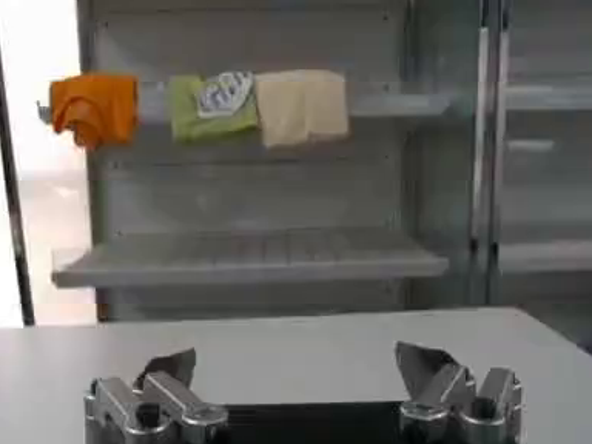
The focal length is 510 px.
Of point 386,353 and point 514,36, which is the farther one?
point 514,36

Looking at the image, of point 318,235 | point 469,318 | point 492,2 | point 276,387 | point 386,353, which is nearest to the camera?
point 276,387

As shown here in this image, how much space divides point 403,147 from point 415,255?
39.0 centimetres

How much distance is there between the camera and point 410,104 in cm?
113.4

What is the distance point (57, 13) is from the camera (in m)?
1.580

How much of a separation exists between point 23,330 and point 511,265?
96.7 centimetres

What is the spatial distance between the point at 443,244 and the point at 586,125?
2.149ft

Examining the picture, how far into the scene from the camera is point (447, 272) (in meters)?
1.188

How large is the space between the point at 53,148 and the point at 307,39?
2.875ft

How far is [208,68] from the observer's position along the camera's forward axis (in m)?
1.468

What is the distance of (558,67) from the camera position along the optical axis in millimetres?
1500

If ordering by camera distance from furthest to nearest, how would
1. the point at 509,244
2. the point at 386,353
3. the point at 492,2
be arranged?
the point at 509,244, the point at 492,2, the point at 386,353

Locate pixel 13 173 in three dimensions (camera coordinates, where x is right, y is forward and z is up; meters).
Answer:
(-0.563, 1.008, 0.096)

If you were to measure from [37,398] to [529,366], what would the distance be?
0.448 meters

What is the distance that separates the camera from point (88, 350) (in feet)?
1.745

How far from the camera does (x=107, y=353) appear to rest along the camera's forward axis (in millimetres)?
526

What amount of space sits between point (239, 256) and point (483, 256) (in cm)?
55.0

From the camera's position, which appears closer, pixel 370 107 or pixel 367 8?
pixel 370 107

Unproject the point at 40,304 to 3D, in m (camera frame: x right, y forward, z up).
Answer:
(-0.872, 1.709, -0.282)

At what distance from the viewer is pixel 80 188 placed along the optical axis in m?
1.644

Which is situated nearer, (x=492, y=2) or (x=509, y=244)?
(x=492, y=2)

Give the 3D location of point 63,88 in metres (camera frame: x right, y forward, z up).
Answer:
(-0.491, 1.084, 0.281)

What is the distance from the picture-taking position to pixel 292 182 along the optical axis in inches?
58.65
